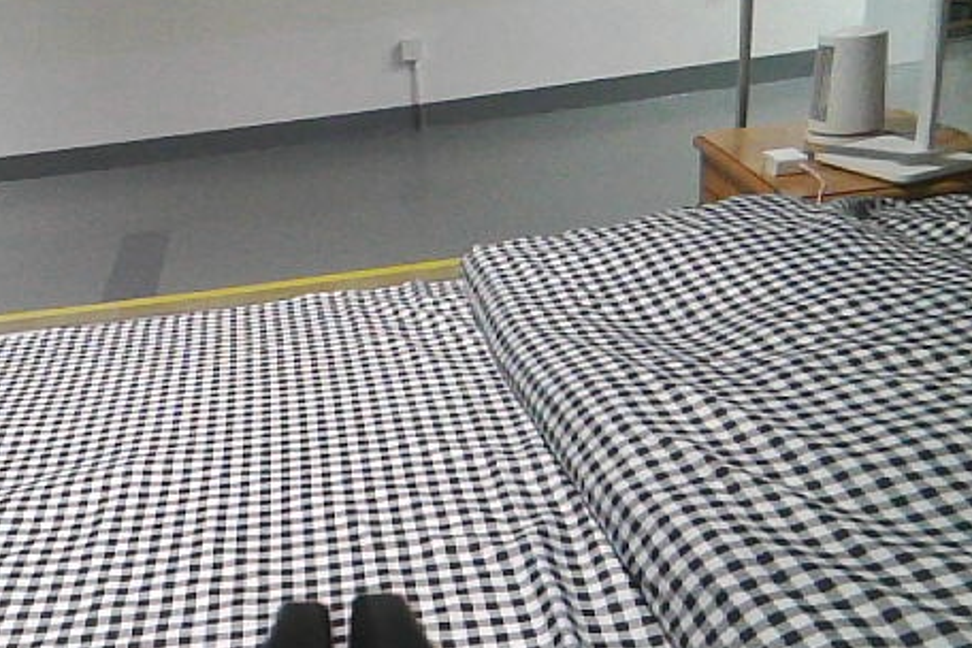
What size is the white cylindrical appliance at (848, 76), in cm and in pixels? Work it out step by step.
True span ≈ 17.4 cm
Edges: (845, 134), (851, 28)
Apparent span = √((851 - 845)² + (134 - 28)²) = 106 px
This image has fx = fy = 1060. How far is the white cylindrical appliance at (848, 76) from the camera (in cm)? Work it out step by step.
Distance = focal length × true span / apparent span = 1060 × 17.4 / 106 = 174.0 cm
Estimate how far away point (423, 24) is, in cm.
427.1
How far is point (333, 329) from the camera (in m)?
1.387
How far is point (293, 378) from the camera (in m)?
1.259
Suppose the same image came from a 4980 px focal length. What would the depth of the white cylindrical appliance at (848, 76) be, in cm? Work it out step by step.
Distance = focal length × true span / apparent span = 4980 × 17.4 / 106 = 817.5 cm
